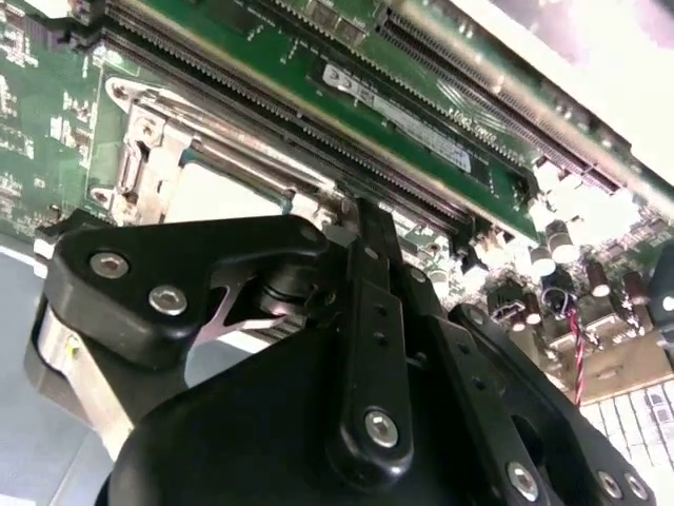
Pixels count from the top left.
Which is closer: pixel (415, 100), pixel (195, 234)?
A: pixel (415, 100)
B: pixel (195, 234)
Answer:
B
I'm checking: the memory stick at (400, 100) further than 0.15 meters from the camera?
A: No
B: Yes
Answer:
A
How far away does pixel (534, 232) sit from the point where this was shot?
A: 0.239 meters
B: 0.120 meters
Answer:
B
